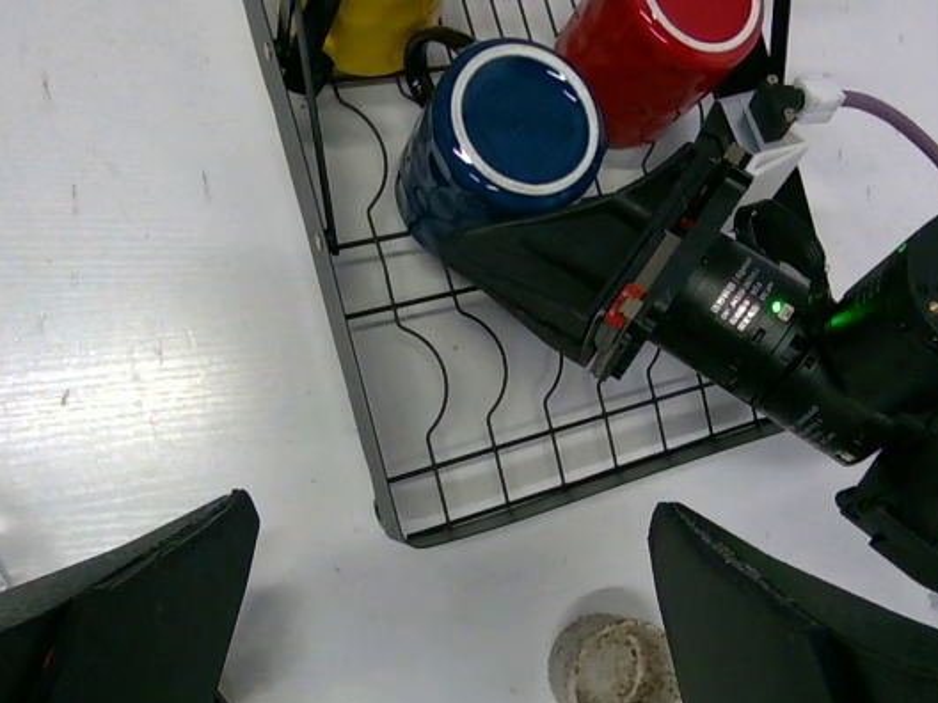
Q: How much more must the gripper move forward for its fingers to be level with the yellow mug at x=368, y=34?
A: 29.6 cm
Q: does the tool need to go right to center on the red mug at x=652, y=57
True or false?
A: true
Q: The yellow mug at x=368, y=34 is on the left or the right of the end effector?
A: left
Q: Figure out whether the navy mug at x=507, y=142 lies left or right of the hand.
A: right
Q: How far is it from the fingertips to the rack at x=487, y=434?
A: 26.1 cm
